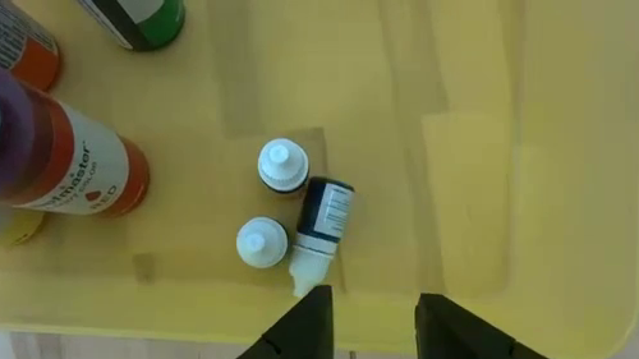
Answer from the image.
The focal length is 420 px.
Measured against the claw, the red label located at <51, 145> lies left.
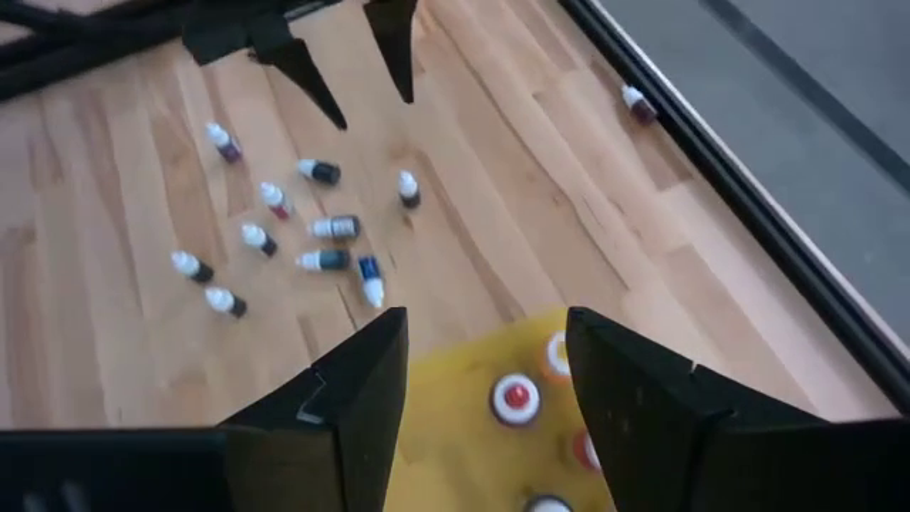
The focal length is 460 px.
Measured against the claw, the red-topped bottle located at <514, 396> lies right.
